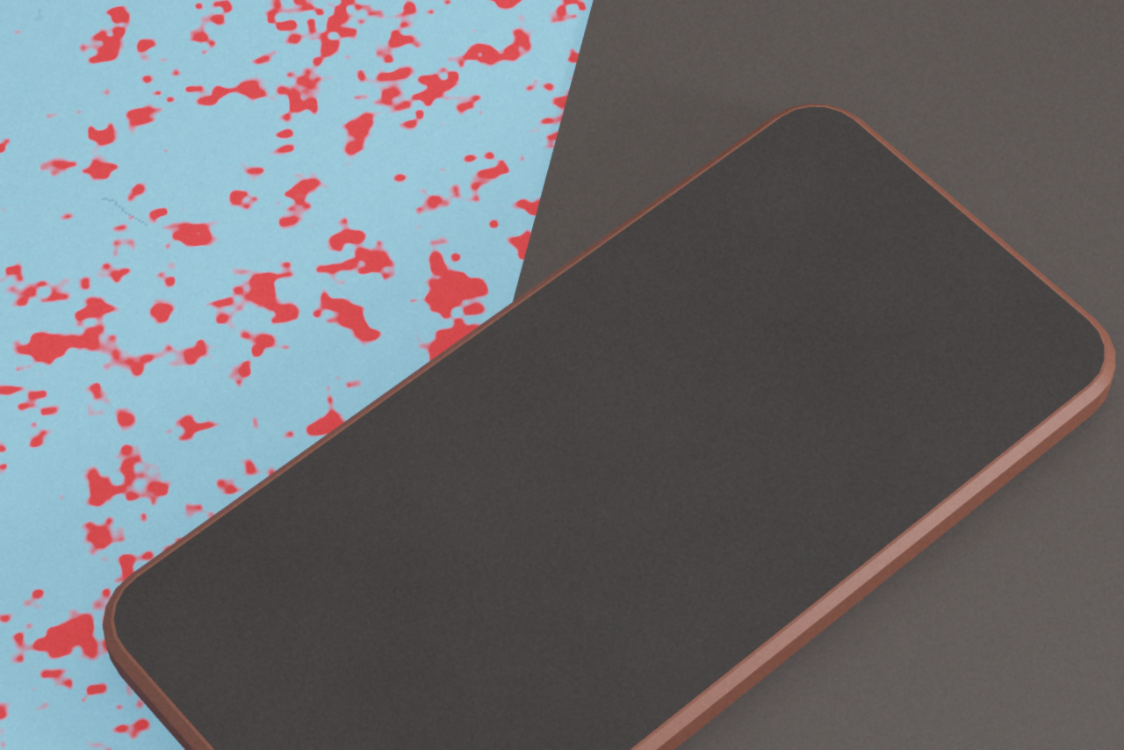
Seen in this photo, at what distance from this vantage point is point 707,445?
0.47 m

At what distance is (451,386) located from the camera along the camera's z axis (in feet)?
1.55

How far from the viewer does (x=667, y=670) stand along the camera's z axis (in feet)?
1.46

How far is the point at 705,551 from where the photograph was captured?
45.4 cm

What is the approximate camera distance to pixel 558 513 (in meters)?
0.46

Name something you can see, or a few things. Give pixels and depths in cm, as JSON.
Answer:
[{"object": "phone", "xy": [629, 473], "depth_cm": 46.2}]

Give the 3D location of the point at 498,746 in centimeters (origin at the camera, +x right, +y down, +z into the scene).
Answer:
(-0.9, 5.5, 43.7)

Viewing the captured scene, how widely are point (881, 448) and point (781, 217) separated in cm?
4.7

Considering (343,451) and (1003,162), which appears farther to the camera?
(1003,162)

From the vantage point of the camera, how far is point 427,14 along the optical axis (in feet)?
1.72

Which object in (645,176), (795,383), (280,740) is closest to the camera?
(280,740)

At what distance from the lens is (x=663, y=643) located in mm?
446

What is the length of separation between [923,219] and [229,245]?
0.380 feet

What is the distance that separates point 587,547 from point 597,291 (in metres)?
0.05

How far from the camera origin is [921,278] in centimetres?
48.2

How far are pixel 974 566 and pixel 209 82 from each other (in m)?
0.16

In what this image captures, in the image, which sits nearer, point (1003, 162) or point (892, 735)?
point (892, 735)

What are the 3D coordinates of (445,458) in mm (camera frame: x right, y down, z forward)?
(-18, 13, 464)
